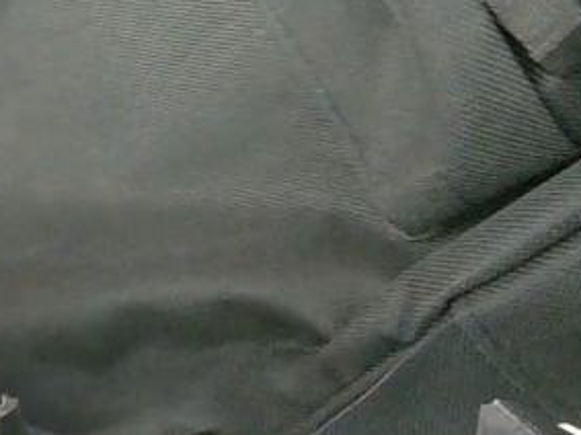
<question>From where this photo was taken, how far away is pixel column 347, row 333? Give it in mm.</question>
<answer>Approximately 205 mm.</answer>
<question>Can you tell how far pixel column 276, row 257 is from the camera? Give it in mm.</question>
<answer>Approximately 218 mm.</answer>
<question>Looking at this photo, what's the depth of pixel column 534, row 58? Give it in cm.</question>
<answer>Approximately 14.7 cm.</answer>
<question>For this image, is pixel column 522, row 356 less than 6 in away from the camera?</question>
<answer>Nope.</answer>
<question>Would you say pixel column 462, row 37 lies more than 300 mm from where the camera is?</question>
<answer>Nope.</answer>
